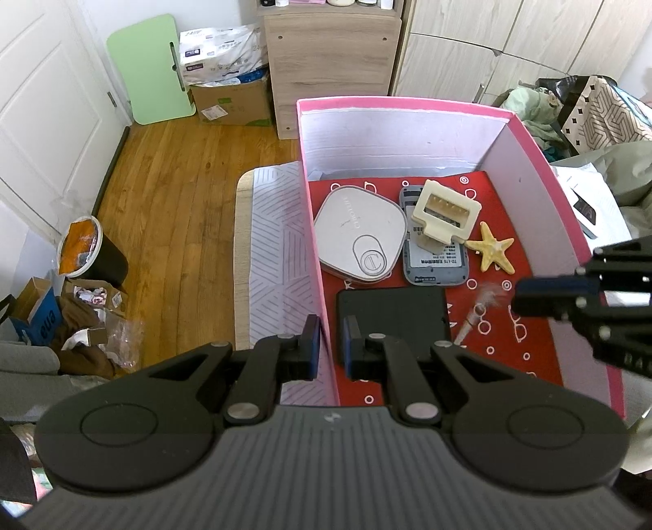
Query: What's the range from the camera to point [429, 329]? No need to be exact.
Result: About 9 in.
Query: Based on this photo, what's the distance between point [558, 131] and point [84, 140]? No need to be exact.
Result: About 74 in.
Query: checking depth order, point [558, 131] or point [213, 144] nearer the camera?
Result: Point [558, 131].
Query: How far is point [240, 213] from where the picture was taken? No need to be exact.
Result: About 12 in.
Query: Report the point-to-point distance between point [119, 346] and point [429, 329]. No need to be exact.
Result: About 42 in.
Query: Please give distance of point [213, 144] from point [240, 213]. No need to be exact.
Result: About 46 in.
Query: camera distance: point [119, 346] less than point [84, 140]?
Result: Yes.
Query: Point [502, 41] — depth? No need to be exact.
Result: About 31 in.
